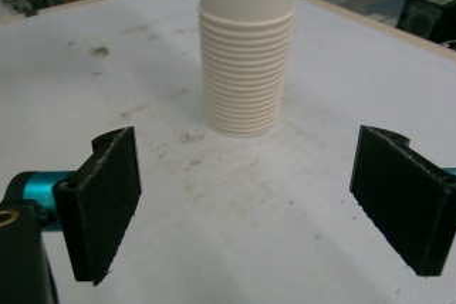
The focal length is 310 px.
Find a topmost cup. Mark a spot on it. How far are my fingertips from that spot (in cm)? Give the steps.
Where the fingertips would meet: at (245, 181), depth ~ 11.2 cm
Topmost cup: at (240, 7), depth ~ 20.2 cm
Ahead = object depth - fingertip depth = 20.2 - 11.2 = 9.0 cm
Right of the fingertips ~ 0.4 cm
Down from the fingertips ~ -10.8 cm
Straight-line distance = sqrt(ahead**2 + right**2 + down**2) = sqrt(9.0**2 + 0.4**2 + (-10.8)**2) = 14.1 cm
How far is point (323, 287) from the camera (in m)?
0.184
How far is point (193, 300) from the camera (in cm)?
18.0
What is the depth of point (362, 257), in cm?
19.7
